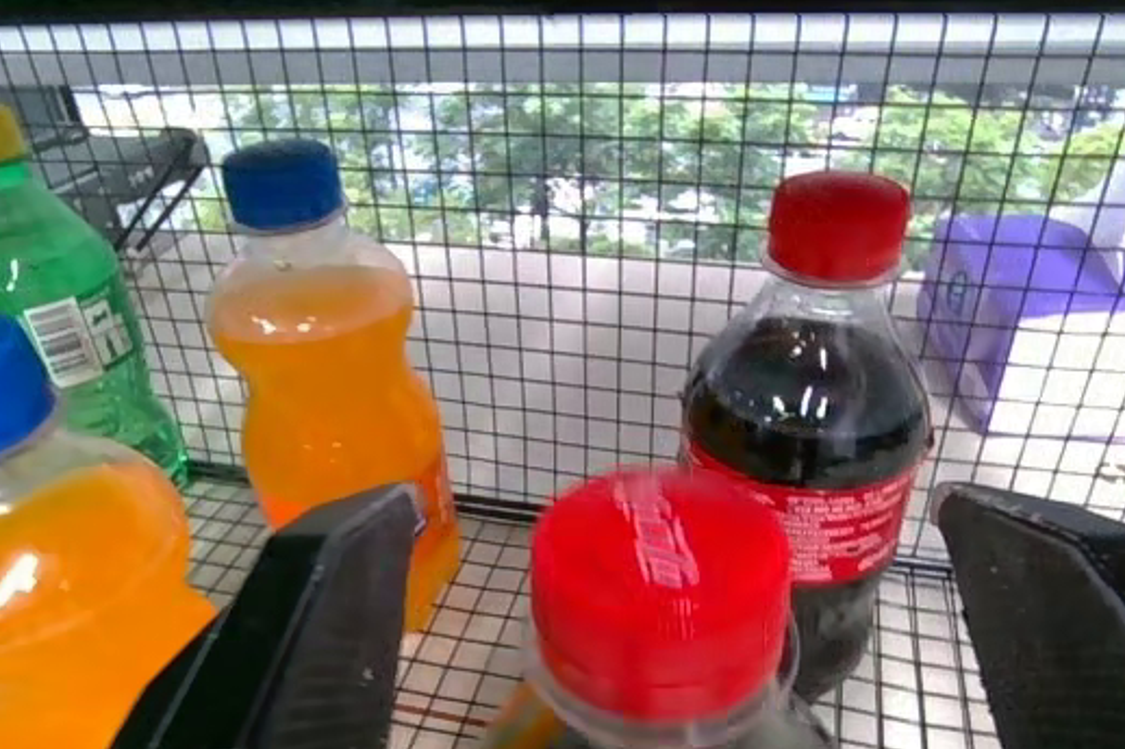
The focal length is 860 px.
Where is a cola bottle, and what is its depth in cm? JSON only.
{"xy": [787, 411], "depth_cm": 20.7}
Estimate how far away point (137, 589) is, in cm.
16.7
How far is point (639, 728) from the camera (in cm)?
9.0
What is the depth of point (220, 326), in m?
0.234
